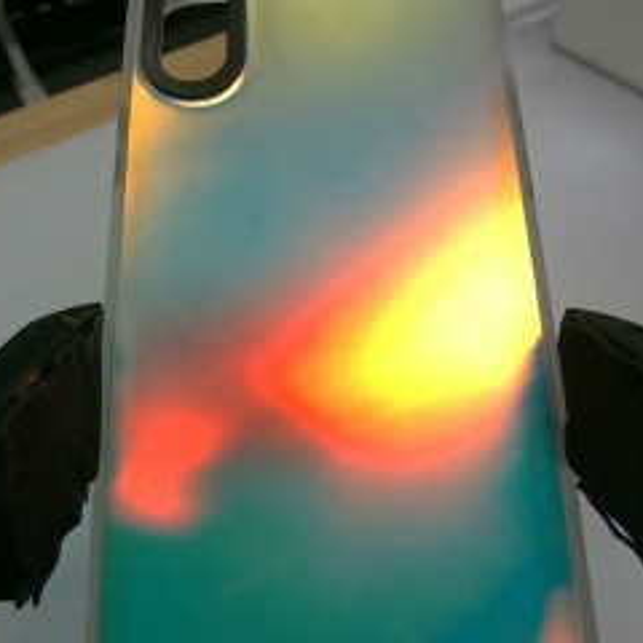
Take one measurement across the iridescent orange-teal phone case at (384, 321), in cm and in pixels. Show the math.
True span ≈ 6.7 cm
Endpoints: (108, 321), (542, 321)
Apparent span = 542 - 108 = 434 px
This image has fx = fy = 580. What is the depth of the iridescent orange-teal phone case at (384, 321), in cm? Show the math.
Depth = focal length · true span / apparent span = 580 · 6.7 / 434 = 9.0 cm
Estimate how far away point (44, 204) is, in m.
0.345
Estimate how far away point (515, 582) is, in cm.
8.1
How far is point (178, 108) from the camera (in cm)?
9.9
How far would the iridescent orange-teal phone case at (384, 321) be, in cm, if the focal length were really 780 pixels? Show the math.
Depth = focal length · true span / apparent span = 780 · 6.7 / 434 = 12.0 cm
